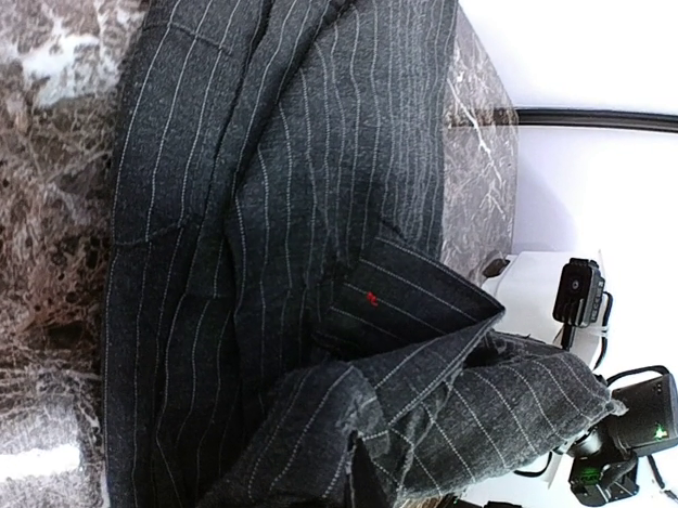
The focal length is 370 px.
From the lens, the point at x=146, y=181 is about 106 millimeters away.
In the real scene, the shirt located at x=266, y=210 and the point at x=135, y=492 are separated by 124 millimeters, point to point.
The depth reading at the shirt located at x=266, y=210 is 143 millimeters.
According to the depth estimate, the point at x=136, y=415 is 109 millimeters from the camera.
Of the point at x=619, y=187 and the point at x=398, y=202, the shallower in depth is the point at x=398, y=202.
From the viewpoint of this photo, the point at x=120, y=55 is 97 millimeters away.
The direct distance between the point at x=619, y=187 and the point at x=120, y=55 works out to 815 millimeters.
